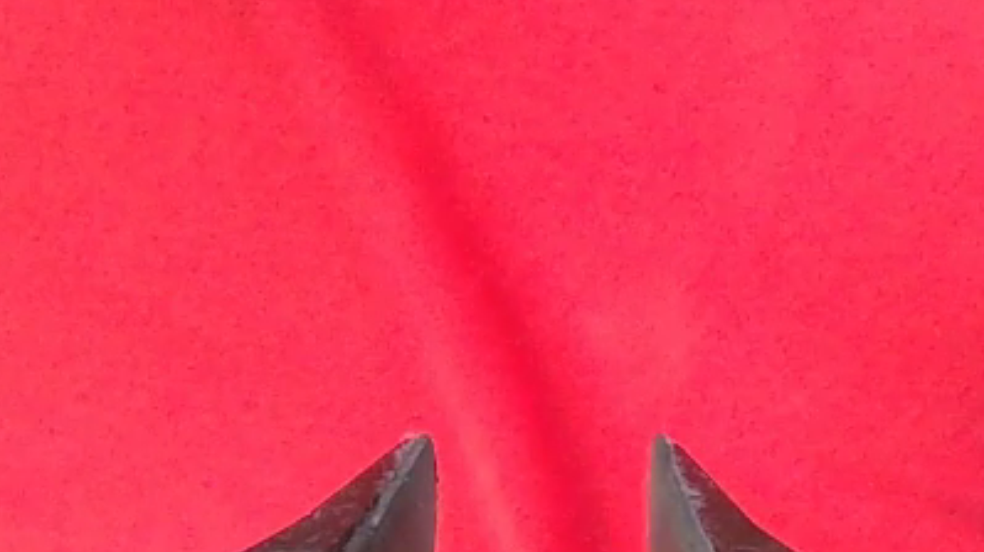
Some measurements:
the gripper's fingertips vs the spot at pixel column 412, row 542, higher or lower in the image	Higher.
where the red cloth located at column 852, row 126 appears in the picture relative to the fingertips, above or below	Above.
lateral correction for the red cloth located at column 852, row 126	Right.
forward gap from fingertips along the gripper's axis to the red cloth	10.8 cm.
